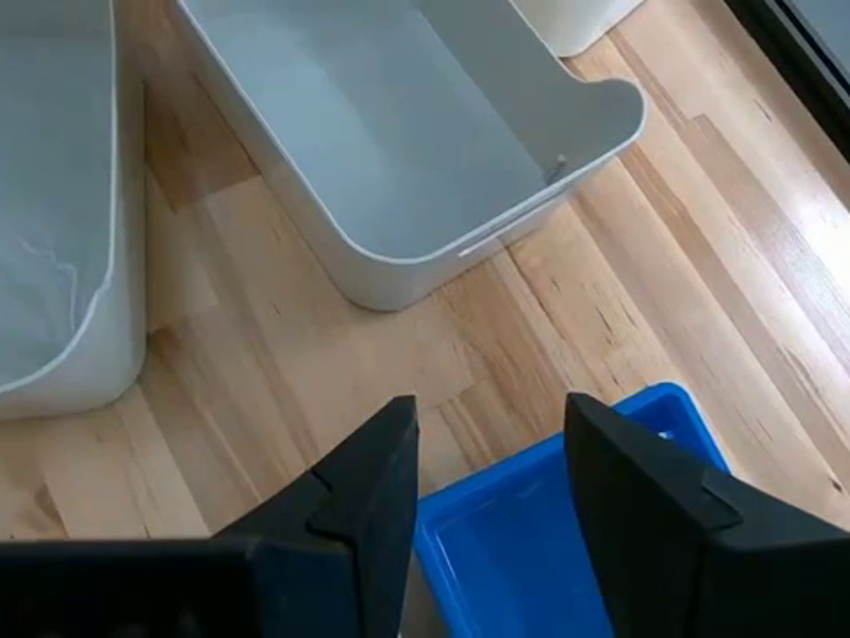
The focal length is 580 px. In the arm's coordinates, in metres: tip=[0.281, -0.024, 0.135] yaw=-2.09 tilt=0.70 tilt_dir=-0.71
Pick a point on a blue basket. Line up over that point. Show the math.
Blue basket: pixel (500, 548)
Spot straight below the gripper: (409, 471)
Error right in the image ≈ 0.039 m
Error up in the image ≈ -0.031 m
Image right, in the arm's axes = (cos(yaw), sin(yaw)) = (cos(-2.09), sin(-2.09)) = (-0.496, -0.868)
Image up, in the arm's axes = (-sin(yaw), cos(yaw)) = (0.868, -0.496)
Move = error right * image right + error up * image up = 0.039 * (-0.496, -0.868) + (-0.031) * (0.868, -0.496) = (-0.046, -0.018) m
New position = tip + move = (0.281, -0.024) + (-0.046, -0.018) = (0.235, -0.042) m
Length of the move = sqrt((-0.046)^2 + (-0.018)^2) = 0.049 m
Already lined up (within 0.02 m)? 0.049 >= 0.02, so no
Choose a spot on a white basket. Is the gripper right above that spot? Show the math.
White basket: pixel (4, 325)
Spot straight below the gripper: (409, 471)
Error right in the image ≈ -0.169 m
Error up in the image ≈ 0.056 m
Image right, in the arm's axes = (cos(yaw), sin(yaw)) = (cos(-2.09), sin(-2.09)) = (-0.496, -0.868)
Image up, in the arm's axes = (-sin(yaw), cos(yaw)) = (0.868, -0.496)
Move = error right * image right + error up * image up = -0.169 * (-0.496, -0.868) + 0.056 * (0.868, -0.496) = (0.132, 0.119) m
New position = tip + move = (0.281, -0.024) + (0.132, 0.119) = (0.413, 0.095) m
Length of the move = sqrt(0.132^2 + 0.119^2) = 0.178 m
Lined up (within 0.02 m)? 0.178 >= 0.02, so no
